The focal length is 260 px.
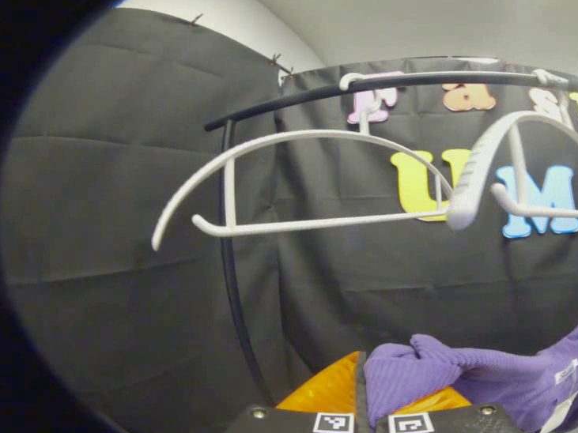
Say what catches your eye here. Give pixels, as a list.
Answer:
- grey ceiling (462, 5)

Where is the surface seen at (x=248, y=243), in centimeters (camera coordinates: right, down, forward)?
(-16.6, 12.1, 100.8)

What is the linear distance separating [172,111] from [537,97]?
1.541 m

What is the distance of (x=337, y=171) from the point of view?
3.298 feet

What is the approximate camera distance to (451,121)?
820 millimetres

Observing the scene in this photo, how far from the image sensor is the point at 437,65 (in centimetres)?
88.8

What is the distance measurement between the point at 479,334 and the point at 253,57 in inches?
71.01

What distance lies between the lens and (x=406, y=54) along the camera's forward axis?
215.5cm

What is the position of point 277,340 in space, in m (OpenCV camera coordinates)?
(-0.084, 0.596, 0.971)

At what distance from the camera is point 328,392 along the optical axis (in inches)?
3.10

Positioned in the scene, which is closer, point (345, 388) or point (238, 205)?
point (345, 388)

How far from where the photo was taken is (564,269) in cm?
44.1

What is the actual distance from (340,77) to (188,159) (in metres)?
0.884

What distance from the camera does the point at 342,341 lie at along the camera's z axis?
2.826 ft

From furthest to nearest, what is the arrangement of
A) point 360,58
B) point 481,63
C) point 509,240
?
1. point 360,58
2. point 481,63
3. point 509,240

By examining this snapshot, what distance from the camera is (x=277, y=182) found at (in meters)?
1.143

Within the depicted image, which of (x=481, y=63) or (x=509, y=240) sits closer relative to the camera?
(x=509, y=240)

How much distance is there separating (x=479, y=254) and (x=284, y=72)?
5.108ft
